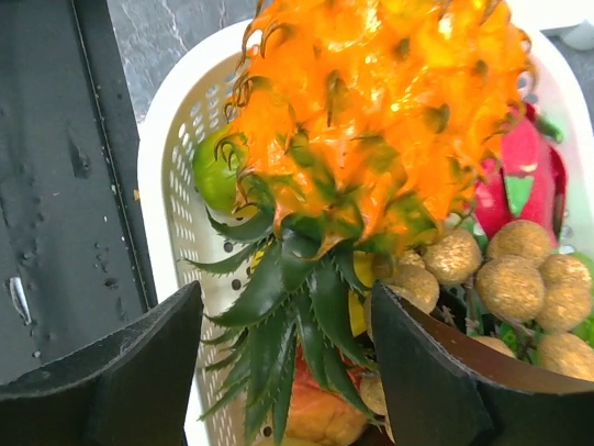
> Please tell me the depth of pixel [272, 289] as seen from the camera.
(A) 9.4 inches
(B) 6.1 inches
B
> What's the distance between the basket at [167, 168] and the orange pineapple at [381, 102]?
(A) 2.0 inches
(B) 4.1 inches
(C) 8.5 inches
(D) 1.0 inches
B
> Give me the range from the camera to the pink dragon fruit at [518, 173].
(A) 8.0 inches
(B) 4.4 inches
A
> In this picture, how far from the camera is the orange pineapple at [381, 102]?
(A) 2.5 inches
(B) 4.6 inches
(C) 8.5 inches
B
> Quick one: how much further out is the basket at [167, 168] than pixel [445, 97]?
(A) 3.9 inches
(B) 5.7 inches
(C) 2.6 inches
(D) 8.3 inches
C
